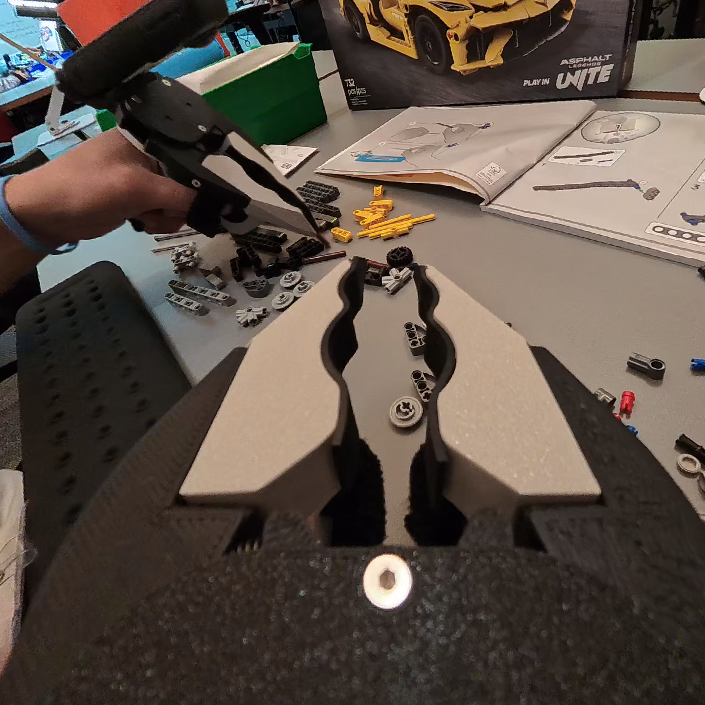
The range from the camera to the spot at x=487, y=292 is 256 millimeters.
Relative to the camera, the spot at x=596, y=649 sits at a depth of 45 millimeters.
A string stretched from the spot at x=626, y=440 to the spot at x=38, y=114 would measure 3481 millimeters.
